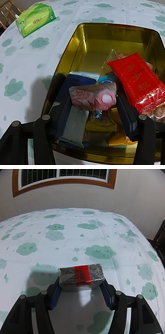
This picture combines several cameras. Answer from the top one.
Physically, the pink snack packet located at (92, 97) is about 0.04 meters in length.
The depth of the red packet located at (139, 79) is 0.14 meters.
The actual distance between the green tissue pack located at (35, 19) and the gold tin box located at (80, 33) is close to 0.19 meters.
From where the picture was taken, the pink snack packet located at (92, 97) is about 0.10 meters away.
